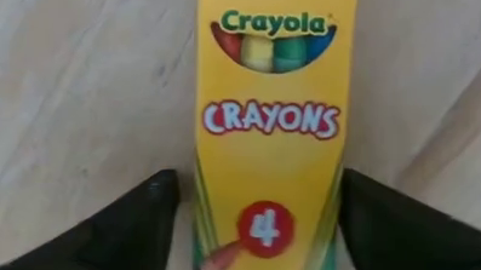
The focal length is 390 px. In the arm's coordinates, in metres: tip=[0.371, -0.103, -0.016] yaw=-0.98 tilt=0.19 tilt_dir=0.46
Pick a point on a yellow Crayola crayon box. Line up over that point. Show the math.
Yellow Crayola crayon box: at (272, 110)
Going straight down, the gripper lands at: (252, 182)
Gap right in the picture: about 0.002 m
Gap up in the picture: about 0.023 m
Picture right, in the arm's axes = (cos(yaw), sin(yaw)) = (cos(-0.98), sin(-0.98)) = (0.557, -0.830)
Picture up, in the arm's axes = (-sin(yaw), cos(yaw)) = (0.830, 0.557)
Move = gap right * picture right + gap up * picture up = 0.002 * (0.557, -0.830) + 0.023 * (0.830, 0.557) = (0.020, 0.011) m
Goal = tip + move = (0.371, -0.103) + (0.020, 0.011) = (0.391, -0.092) m
Distance to move = sqrt(0.020^2 + 0.011^2) = 0.023 m
Already lined up (within 0.02 m)? 0.023 >= 0.02, so no
